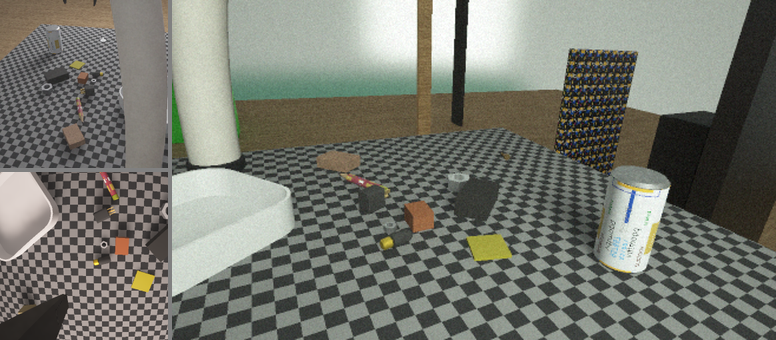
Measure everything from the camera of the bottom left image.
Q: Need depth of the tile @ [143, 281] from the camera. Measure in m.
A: 0.426 m.
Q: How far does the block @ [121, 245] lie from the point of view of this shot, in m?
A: 0.392 m.
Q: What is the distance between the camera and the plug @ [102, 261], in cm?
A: 41.5 cm.
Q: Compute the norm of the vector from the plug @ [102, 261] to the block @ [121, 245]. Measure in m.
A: 0.061 m.
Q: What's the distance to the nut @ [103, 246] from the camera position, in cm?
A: 42.5 cm.
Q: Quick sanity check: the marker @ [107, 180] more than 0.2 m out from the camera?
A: Yes.
